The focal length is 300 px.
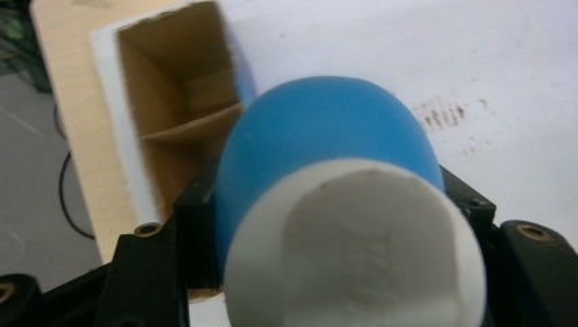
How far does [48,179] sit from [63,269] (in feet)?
1.16

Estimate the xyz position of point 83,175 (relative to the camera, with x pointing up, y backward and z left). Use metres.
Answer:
(-0.017, -0.455, 0.318)

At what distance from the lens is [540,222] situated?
398 mm

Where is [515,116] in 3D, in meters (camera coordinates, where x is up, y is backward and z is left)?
(0.064, -0.399, -0.308)

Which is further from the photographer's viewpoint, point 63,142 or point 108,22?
point 63,142

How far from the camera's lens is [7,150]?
1148 millimetres

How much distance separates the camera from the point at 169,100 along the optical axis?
352 millimetres

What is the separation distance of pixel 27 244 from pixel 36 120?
485 millimetres

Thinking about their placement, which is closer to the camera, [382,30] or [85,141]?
[382,30]

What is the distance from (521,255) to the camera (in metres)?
0.06

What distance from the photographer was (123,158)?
438 mm

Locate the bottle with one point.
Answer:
(326, 130)

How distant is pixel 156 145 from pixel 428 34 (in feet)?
1.24

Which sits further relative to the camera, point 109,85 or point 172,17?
point 109,85

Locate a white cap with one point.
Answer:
(355, 245)

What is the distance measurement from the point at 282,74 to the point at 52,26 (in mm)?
366

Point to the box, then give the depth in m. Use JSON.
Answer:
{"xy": [177, 116], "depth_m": 0.367}

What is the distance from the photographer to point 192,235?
0.08 meters

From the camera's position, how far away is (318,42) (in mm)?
412

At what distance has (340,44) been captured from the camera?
411mm
